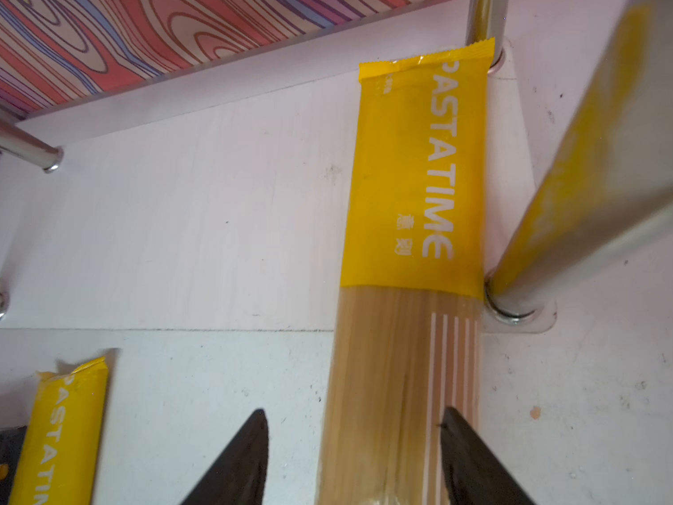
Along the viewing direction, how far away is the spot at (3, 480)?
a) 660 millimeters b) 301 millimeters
b) 301 millimeters
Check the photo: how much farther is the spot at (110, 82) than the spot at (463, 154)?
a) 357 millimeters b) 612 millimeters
a) 357 millimeters
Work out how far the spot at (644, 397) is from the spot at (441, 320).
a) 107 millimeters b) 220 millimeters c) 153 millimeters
c) 153 millimeters
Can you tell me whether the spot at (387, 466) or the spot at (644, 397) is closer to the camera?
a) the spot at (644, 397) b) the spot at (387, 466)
b) the spot at (387, 466)
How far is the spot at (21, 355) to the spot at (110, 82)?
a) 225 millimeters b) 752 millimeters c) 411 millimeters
c) 411 millimeters
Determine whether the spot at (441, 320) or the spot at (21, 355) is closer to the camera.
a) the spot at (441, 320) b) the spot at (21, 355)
a) the spot at (441, 320)
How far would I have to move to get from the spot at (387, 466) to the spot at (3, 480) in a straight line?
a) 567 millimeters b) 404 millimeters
b) 404 millimeters
